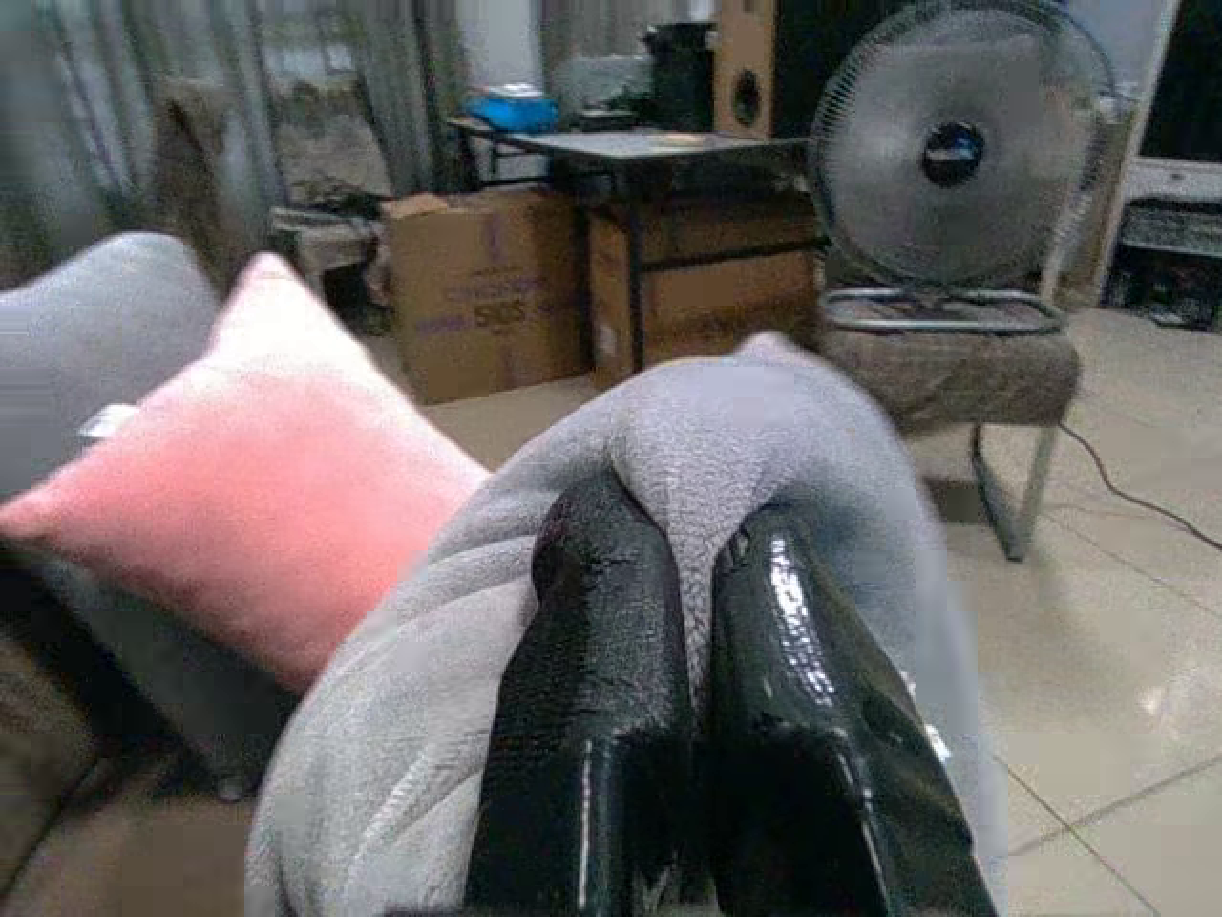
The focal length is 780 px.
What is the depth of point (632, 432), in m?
0.085
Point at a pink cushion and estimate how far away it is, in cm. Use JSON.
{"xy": [230, 478], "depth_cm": 49.2}
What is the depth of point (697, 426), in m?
0.085
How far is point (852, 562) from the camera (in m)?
0.101
